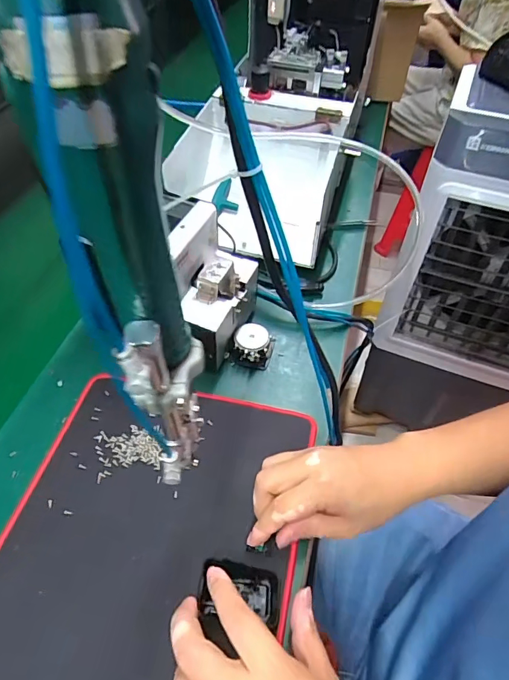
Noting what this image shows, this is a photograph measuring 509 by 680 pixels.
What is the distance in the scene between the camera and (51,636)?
1.185 ft

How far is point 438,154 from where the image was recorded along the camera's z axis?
0.713 meters

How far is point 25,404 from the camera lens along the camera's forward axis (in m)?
0.484

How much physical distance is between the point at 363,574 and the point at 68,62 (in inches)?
22.05

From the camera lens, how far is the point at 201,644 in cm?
29.7

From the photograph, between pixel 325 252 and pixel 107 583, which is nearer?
pixel 107 583

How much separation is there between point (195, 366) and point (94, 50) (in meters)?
0.158

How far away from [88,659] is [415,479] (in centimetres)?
30.9

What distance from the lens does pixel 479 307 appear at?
84.5 cm

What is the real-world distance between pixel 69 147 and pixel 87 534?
1.225ft

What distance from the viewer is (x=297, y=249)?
894mm

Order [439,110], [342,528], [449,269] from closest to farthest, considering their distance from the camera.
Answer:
[342,528]
[449,269]
[439,110]

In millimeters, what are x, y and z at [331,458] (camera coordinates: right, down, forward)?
(67, 103, 381)

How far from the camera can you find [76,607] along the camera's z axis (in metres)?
0.377

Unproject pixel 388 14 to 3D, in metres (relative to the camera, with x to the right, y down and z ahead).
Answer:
(0.261, -0.634, 0.875)

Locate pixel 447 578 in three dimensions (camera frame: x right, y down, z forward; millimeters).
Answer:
(160, 198, 365)

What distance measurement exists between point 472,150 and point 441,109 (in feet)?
2.894

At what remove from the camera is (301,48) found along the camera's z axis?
0.692m

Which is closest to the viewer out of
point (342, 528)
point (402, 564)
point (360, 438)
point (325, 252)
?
point (342, 528)

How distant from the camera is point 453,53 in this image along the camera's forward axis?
1.271 metres

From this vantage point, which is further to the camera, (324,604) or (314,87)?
(314,87)

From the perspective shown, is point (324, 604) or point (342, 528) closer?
point (342, 528)

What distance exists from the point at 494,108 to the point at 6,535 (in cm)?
86.0
